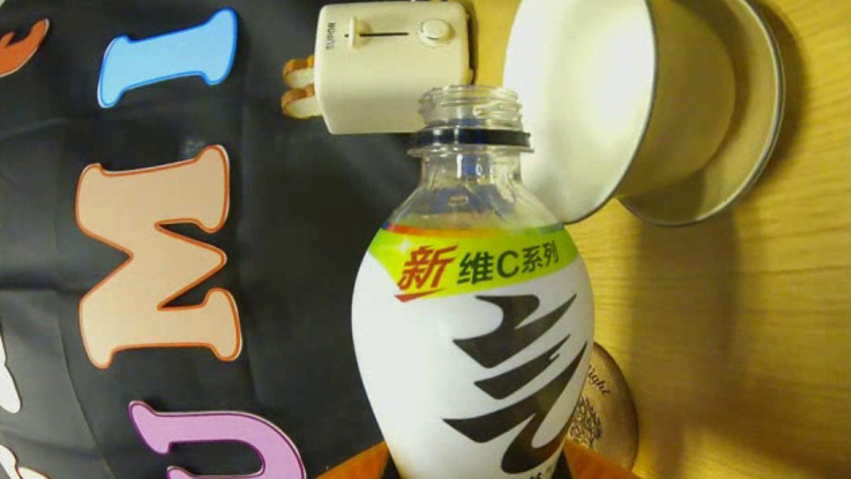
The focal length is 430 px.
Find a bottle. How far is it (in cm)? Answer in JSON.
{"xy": [471, 282], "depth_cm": 8.1}
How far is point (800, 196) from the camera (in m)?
0.101
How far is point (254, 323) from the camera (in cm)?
61.6
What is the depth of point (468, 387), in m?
0.081
